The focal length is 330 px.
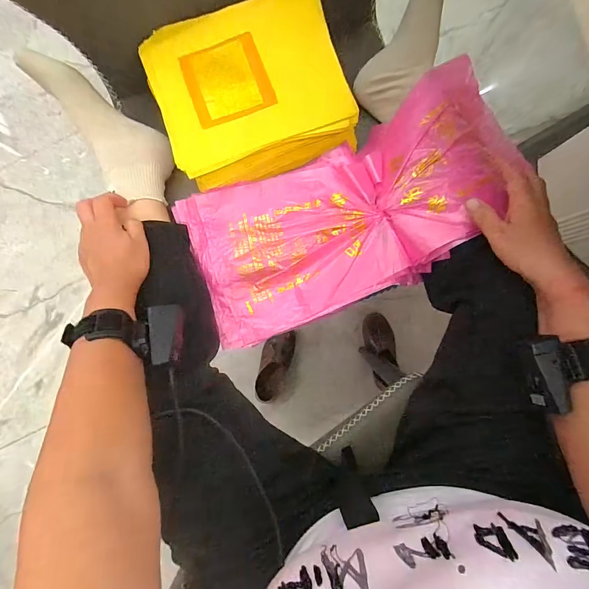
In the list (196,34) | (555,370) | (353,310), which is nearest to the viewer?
(555,370)

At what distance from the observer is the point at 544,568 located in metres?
0.19

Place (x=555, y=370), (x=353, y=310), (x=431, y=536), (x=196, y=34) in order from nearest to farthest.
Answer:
(x=431, y=536)
(x=555, y=370)
(x=196, y=34)
(x=353, y=310)

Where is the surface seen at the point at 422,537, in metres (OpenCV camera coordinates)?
(0.088, 0.167, 0.225)

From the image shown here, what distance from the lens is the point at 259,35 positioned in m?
0.42

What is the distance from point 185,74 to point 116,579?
0.50m

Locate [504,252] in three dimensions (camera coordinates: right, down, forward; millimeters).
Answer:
(216, -43, 337)

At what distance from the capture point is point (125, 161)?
1.506 feet

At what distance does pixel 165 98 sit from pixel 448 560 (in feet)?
1.76

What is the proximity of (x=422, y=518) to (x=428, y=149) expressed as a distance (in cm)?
39.8

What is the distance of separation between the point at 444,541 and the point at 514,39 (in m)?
1.32

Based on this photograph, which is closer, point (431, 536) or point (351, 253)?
point (431, 536)

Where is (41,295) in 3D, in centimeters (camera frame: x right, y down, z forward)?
(-75.1, 0.2, 97.2)

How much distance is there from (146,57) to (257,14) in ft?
0.50

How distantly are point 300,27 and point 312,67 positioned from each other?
0.05 metres

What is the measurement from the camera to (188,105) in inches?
16.44

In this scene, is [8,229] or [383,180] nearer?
[383,180]

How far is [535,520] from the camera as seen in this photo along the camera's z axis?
219mm

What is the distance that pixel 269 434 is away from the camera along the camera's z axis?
0.43 m

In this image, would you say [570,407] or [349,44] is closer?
[570,407]

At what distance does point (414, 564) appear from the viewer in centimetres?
20.9

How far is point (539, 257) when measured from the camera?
0.31 meters

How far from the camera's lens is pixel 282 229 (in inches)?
18.12
